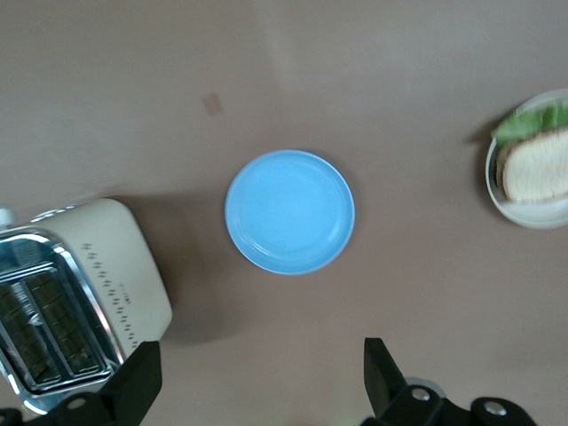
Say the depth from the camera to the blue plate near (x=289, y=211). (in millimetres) 547
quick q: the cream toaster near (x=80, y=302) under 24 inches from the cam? yes
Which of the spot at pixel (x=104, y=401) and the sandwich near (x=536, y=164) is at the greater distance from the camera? sandwich near (x=536, y=164)
